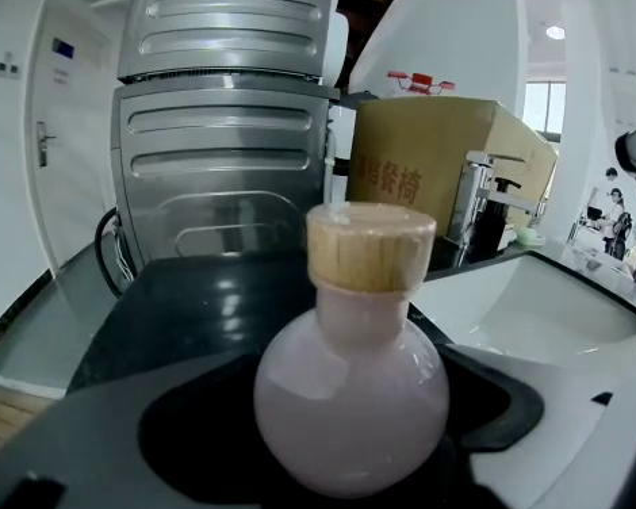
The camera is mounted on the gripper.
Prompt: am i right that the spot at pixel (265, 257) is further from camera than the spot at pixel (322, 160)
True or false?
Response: false

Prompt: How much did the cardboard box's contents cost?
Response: The photo doesn't show any price, so I can't tell.

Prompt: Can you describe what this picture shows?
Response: A round pale bottle with a wooden top is close to the camera, in front of a dark countertop with a white sink, a cardboard box and stacked metal appliances in a white-walled room.

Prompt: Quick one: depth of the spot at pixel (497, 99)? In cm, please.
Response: 54.7

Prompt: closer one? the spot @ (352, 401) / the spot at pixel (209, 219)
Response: spot @ (352, 401)

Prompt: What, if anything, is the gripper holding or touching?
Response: It appears to be holding a round, pale pink bottle with a wooden stopper.

